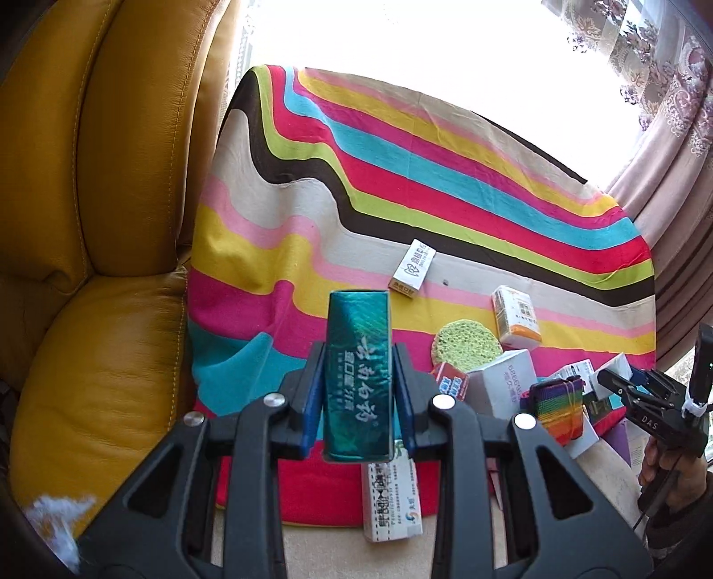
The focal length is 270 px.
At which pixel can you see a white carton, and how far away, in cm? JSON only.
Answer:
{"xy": [393, 498], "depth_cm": 12.1}

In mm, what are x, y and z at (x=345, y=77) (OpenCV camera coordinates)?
(-25, -357, 389)

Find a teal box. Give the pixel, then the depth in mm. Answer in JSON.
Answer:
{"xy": [358, 373], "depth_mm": 99}

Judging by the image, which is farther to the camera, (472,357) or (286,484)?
(472,357)

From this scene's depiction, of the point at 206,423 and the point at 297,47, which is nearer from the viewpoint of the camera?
the point at 206,423

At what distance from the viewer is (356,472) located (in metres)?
0.146

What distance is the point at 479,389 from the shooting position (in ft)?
0.562

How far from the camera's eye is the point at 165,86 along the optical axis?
126 mm

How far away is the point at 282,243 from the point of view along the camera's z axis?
239 millimetres

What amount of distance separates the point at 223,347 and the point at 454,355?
178mm

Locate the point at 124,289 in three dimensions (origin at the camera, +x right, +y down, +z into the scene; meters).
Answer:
(-0.201, 0.008, 0.171)

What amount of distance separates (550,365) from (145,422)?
1.248 ft

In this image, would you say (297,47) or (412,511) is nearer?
(412,511)

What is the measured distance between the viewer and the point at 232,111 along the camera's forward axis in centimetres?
16.5

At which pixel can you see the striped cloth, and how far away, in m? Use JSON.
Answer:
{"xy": [446, 178], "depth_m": 0.436}

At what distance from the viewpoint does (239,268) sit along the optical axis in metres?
0.199

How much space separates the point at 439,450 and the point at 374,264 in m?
0.223

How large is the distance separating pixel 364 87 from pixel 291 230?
34.0 centimetres

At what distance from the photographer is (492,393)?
0.161 meters

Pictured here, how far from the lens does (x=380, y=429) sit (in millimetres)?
91
